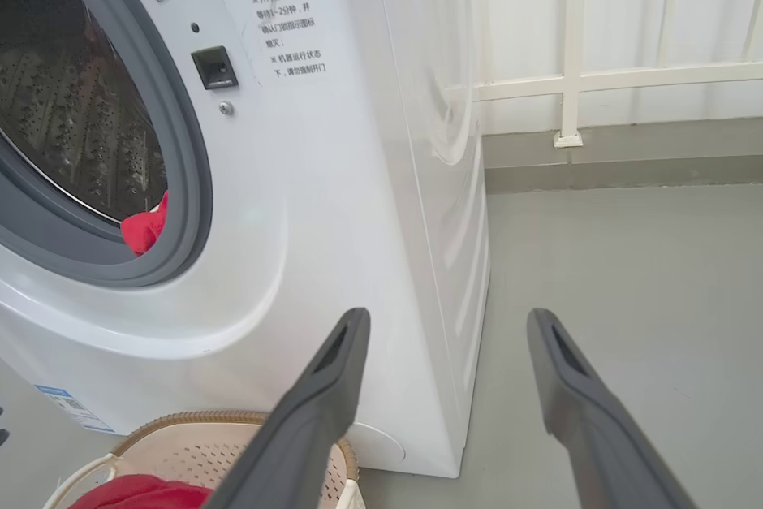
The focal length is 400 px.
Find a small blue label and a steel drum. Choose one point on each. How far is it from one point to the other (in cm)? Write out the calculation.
Small blue label: pixel (71, 405), depth ≈ 54.9 cm
Steel drum: pixel (47, 94), depth ≈ 50.8 cm
Difference across the image ≈ 42.6 cm
Depth difference = 54.9 - 50.8 = 4.1 cm
Distance = sqrt(difference across the image^2 + depth difference^2) = sqrt(42.6^2 + 4.1^2) = 42.8 cm
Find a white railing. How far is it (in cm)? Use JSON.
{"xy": [647, 78], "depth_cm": 97.0}
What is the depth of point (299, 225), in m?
0.268
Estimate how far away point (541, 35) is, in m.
0.988
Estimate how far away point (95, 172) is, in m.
0.557
